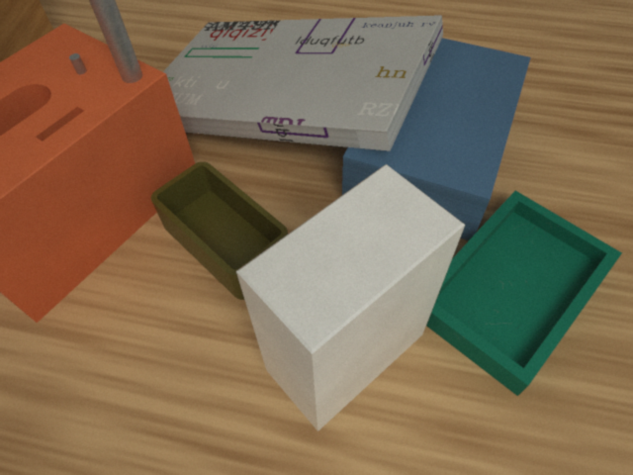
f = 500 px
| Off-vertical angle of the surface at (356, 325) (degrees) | 0 deg |
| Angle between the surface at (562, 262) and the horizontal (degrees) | 0 deg |
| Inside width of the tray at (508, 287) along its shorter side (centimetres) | 4.6 cm |
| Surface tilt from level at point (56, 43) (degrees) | 0 deg |
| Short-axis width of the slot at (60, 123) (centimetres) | 0.5 cm |
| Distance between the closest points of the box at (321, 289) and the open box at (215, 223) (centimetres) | 3.4 cm |
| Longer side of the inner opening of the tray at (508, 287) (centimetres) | 7.5 cm |
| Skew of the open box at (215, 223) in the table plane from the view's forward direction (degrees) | 44 deg |
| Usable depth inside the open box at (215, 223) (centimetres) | 2.0 cm |
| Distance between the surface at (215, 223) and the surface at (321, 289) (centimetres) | 13.2 cm |
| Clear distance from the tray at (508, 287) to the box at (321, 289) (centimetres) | 0.4 cm |
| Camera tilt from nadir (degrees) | 34 deg |
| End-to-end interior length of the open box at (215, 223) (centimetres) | 6.1 cm |
